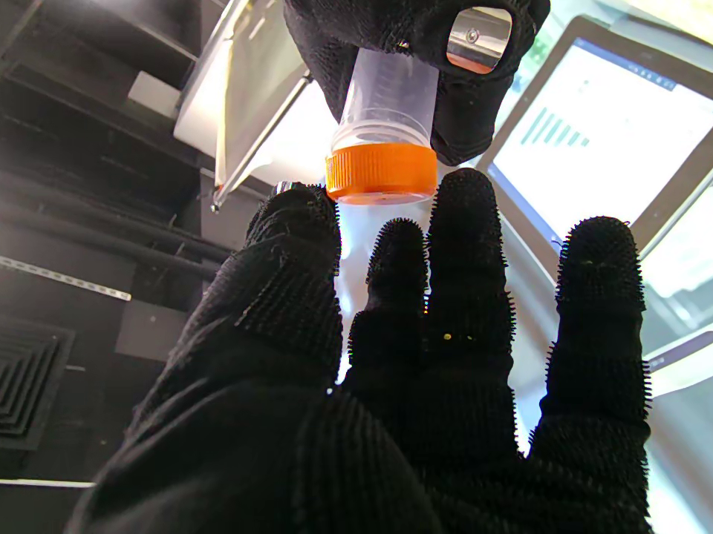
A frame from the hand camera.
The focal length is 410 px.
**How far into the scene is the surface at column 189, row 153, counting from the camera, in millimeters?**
About 3873 mm from the camera.

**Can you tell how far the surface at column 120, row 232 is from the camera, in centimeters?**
Around 307.4 cm.

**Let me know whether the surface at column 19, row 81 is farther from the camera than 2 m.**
Yes

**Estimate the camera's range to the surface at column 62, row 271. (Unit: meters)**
2.459 m.

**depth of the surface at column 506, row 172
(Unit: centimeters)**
Depth: 80.6 cm.

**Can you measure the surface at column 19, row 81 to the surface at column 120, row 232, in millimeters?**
Roughly 1337 mm in a straight line.

